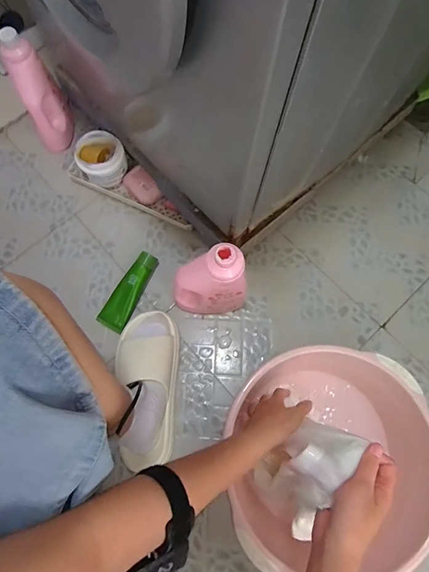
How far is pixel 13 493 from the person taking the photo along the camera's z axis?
0.823 feet

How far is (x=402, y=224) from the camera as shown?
757 mm

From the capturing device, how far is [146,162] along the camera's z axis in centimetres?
72.3

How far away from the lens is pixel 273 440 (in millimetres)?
445

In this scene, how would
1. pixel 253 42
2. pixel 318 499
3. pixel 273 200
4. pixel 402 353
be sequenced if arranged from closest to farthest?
pixel 253 42 < pixel 318 499 < pixel 273 200 < pixel 402 353

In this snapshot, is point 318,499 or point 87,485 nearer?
point 87,485

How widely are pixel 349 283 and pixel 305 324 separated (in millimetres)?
125

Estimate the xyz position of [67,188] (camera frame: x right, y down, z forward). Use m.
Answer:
(-0.328, -0.218, 0.771)

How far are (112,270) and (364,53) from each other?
0.563 meters

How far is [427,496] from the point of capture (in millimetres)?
509

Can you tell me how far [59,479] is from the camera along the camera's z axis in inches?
10.76

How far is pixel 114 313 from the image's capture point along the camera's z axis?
689 mm

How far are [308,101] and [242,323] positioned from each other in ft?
1.400

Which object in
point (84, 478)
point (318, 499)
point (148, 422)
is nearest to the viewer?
point (84, 478)

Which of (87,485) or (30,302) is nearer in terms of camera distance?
(30,302)

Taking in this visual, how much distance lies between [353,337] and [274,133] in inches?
17.93

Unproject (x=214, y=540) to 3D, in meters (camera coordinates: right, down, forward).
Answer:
(-0.001, 0.423, 0.605)

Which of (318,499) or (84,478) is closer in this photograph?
(84,478)

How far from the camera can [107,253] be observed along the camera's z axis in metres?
0.736

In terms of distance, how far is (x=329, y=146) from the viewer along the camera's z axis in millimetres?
537

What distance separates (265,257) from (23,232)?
1.695ft

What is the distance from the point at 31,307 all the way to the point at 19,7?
90.5cm

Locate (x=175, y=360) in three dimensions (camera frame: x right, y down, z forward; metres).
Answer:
(-0.072, 0.134, 0.647)
